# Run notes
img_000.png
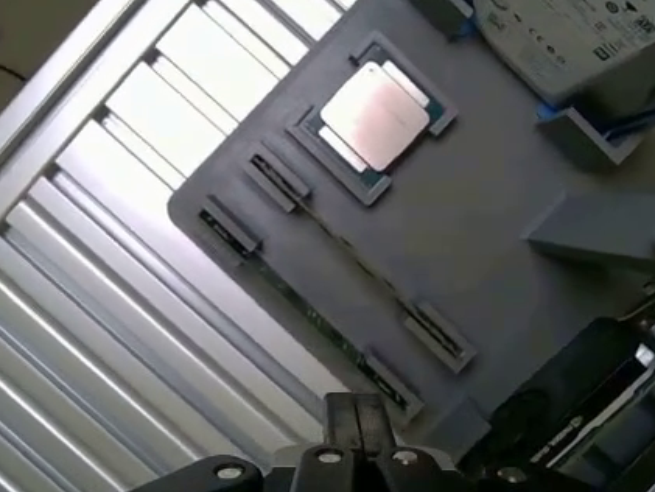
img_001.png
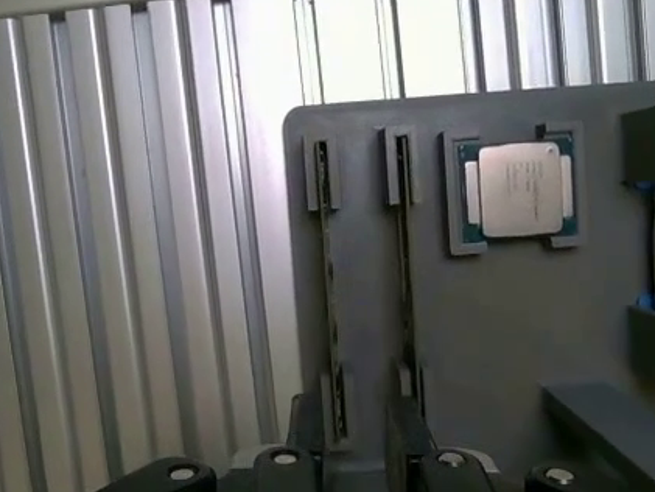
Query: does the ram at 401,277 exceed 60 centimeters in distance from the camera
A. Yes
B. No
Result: B
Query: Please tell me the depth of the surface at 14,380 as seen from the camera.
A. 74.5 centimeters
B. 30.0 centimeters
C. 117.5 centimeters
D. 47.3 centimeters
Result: B
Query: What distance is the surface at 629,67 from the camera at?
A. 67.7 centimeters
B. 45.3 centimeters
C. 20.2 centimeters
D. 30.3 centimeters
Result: D
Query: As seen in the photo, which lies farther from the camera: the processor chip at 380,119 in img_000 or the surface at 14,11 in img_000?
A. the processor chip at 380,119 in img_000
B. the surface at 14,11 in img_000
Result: B
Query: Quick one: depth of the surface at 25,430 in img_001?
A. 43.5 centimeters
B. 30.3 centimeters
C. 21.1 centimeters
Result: B
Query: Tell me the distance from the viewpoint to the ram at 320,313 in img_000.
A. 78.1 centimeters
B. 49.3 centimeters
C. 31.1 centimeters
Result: C
